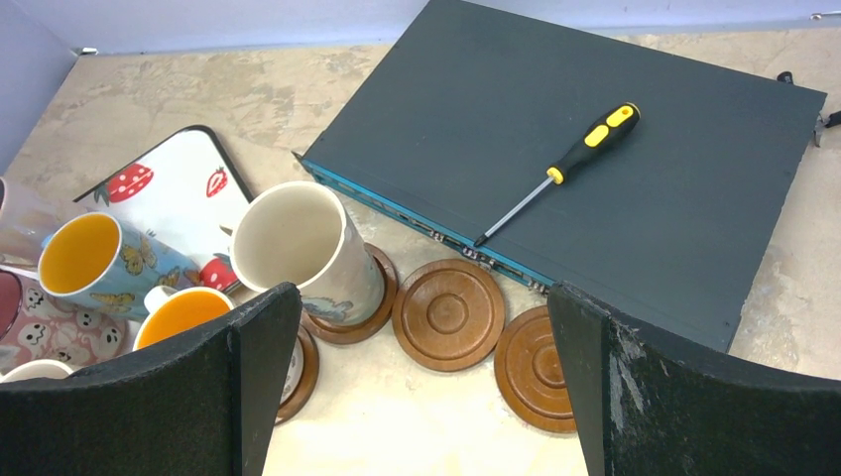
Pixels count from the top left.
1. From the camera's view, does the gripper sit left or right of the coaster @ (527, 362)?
Left.
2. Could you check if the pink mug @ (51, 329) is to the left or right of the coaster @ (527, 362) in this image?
Left.
